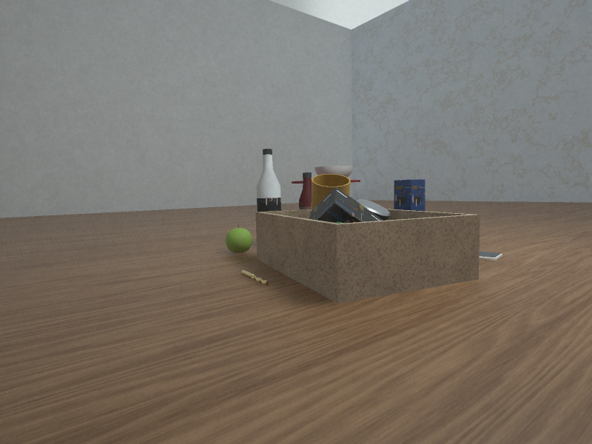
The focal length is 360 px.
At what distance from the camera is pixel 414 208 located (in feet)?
3.681

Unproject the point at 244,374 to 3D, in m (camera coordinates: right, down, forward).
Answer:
(-0.049, 0.144, 0.339)

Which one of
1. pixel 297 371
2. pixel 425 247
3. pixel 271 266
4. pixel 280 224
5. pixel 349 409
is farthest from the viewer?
pixel 271 266

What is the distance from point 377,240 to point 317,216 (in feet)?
0.660

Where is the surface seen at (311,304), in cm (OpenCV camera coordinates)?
(2.4, 12.4, 54.0)

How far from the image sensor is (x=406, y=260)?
0.590 metres

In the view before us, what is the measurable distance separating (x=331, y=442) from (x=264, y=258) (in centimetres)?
61.8

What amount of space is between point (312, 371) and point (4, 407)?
26.0 cm

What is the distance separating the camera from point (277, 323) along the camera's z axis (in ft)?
1.536

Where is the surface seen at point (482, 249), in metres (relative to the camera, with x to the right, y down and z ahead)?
(0.508, 0.074, 0.979)

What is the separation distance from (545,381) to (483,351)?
6.4cm

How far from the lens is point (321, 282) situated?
58.7 centimetres

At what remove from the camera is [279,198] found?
111.5cm

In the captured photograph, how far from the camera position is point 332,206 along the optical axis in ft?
2.322

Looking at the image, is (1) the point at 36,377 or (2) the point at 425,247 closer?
(1) the point at 36,377

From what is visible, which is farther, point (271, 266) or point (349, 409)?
point (271, 266)

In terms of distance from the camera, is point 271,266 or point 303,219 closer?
point 303,219

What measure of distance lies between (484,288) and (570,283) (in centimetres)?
15.9

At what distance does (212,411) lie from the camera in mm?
283

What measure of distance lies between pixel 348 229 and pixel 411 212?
31.4cm

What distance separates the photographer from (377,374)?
13.13 inches

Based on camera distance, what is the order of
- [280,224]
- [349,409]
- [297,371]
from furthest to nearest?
[280,224], [297,371], [349,409]

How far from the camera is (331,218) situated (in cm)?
72.6
